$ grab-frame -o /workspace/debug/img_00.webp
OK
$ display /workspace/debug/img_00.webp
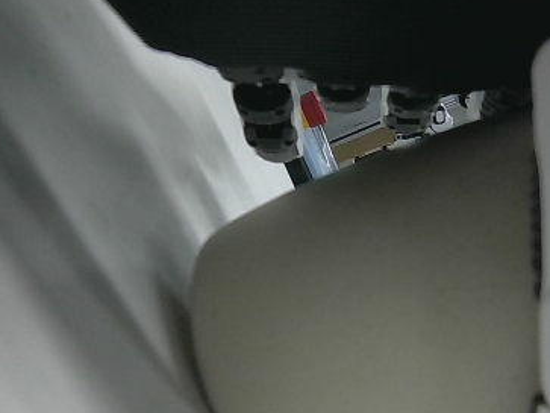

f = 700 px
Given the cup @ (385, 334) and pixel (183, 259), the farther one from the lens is pixel (183, 259).
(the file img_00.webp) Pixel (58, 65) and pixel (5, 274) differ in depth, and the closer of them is pixel (5, 274).
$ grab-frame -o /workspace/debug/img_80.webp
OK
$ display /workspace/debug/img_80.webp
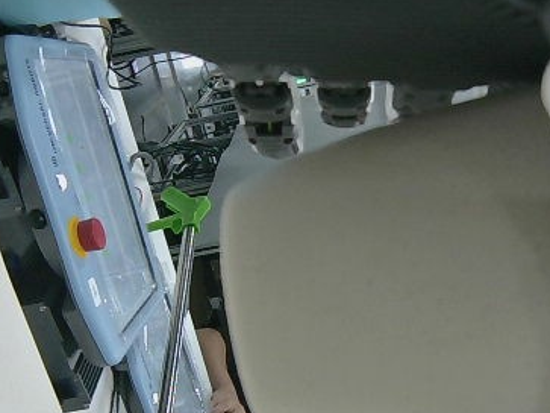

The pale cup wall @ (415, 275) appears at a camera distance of 10.6 centimeters.
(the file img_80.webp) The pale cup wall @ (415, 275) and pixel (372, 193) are 1.6 centimeters apart.
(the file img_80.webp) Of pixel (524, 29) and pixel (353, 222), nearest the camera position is pixel (524, 29).
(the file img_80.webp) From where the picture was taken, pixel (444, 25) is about 8.6 centimeters away.
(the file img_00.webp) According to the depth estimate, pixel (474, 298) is 10.3 centimeters from the camera.
